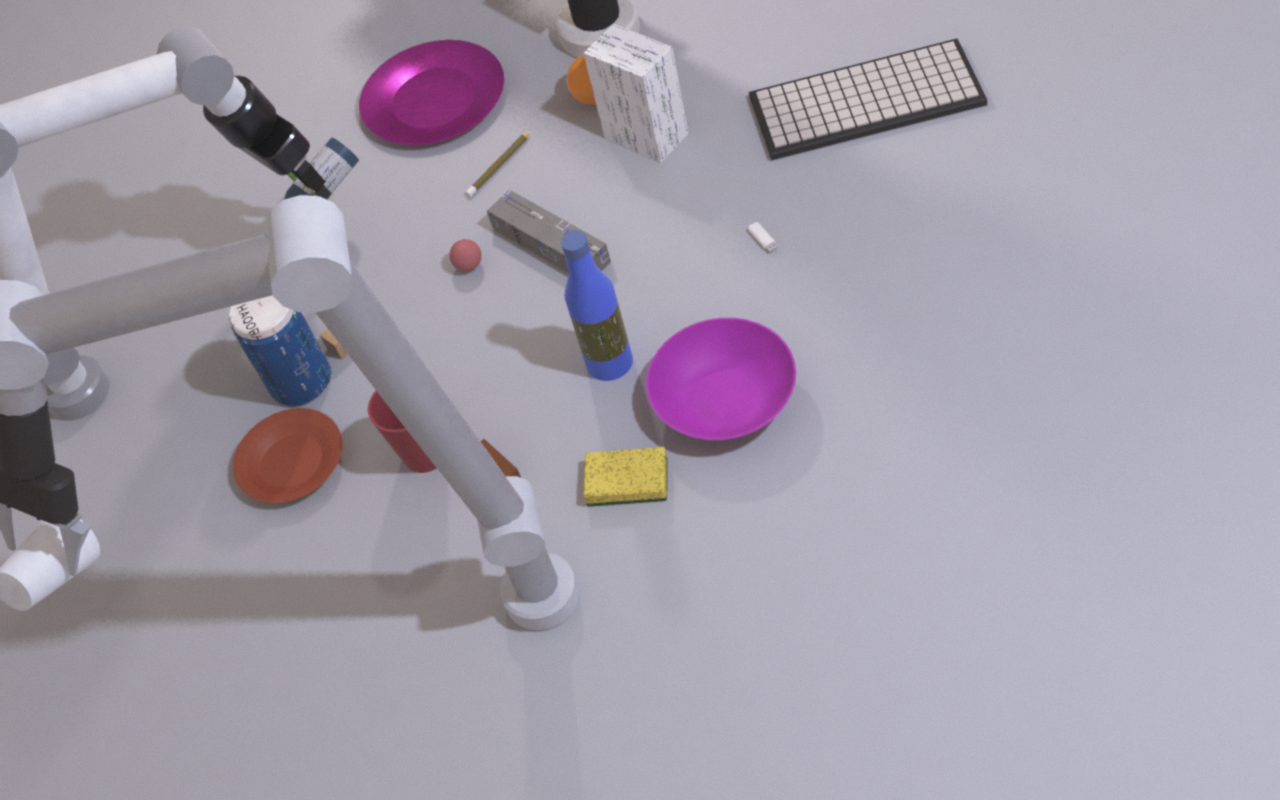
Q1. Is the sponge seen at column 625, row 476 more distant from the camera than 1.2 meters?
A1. Yep

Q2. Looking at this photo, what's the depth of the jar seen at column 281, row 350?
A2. Roughly 1.90 meters.

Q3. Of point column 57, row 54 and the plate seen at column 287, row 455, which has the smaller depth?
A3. Should be the plate seen at column 287, row 455.

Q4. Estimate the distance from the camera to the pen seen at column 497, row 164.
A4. About 2.18 meters from the camera.

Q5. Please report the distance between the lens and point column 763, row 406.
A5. It's 1.87 meters away.

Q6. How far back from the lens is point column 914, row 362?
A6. Around 1.88 meters.

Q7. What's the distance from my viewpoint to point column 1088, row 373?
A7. About 1.83 meters.

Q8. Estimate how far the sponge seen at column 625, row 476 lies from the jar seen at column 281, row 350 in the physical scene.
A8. Looks like 0.45 meters.

